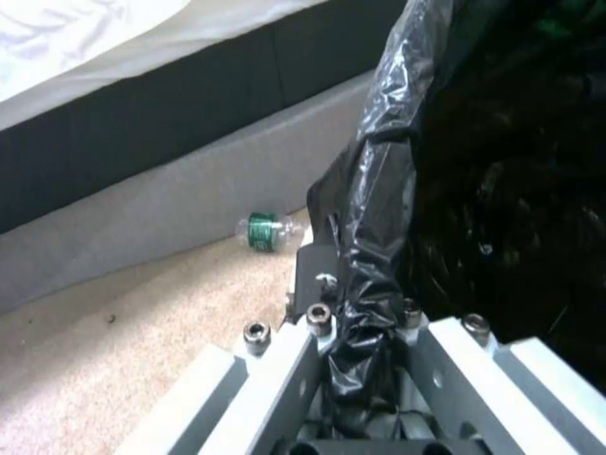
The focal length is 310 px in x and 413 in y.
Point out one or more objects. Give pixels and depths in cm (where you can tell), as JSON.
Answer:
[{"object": "green-labelled bottle", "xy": [264, 230], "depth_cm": 61.9}, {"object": "liner", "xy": [367, 296]}]

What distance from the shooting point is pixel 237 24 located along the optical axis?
0.510 m

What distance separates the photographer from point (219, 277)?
24.56 inches

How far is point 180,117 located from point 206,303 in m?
0.261

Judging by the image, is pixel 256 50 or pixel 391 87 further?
pixel 256 50

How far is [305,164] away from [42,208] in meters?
0.483

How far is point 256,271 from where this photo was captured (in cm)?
61.8

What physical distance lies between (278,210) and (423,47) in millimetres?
600

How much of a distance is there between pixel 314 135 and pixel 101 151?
0.395 m

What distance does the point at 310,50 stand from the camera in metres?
0.586

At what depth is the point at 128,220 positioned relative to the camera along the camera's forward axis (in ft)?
2.041

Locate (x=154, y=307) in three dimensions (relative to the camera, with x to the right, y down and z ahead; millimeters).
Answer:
(-290, 107, 598)

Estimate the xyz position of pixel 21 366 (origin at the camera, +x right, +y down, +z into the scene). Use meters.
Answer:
(-0.514, 0.181, 0.554)

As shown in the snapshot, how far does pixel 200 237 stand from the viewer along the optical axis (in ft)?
2.220

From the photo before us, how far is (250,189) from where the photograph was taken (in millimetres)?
649

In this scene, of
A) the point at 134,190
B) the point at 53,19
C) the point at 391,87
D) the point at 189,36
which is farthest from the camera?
the point at 134,190

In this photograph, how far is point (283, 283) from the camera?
0.591m

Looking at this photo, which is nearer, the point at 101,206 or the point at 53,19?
the point at 53,19
